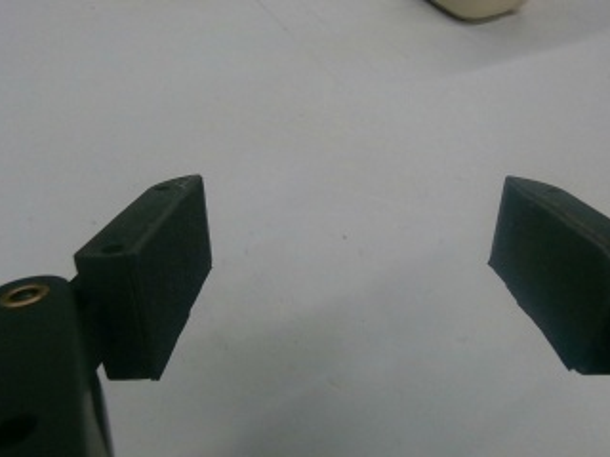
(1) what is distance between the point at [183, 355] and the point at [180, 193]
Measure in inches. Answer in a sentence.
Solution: The actual distance between the point at [183, 355] and the point at [180, 193] is close to 2.9 inches.
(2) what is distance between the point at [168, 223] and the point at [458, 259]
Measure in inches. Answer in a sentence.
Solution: The actual distance between the point at [168, 223] and the point at [458, 259] is close to 5.2 inches.
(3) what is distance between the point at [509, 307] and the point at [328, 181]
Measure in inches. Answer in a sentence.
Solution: The actual distance between the point at [509, 307] and the point at [328, 181] is close to 3.9 inches.
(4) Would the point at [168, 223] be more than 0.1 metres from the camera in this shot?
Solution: No.
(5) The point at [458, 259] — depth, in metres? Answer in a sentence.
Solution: The point at [458, 259] appears at a camera distance of 0.177 metres.
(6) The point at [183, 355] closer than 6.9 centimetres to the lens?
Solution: No.
